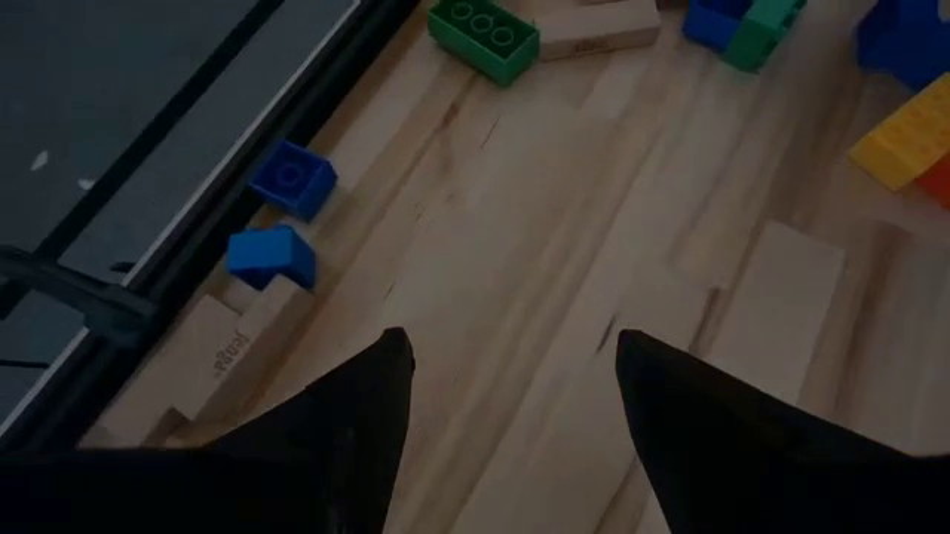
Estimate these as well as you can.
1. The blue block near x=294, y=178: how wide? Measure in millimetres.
36 mm
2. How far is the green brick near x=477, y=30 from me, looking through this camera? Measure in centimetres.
28.1 cm
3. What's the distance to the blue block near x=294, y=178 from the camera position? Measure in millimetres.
262 mm
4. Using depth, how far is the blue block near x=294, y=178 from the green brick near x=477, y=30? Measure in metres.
0.136 m
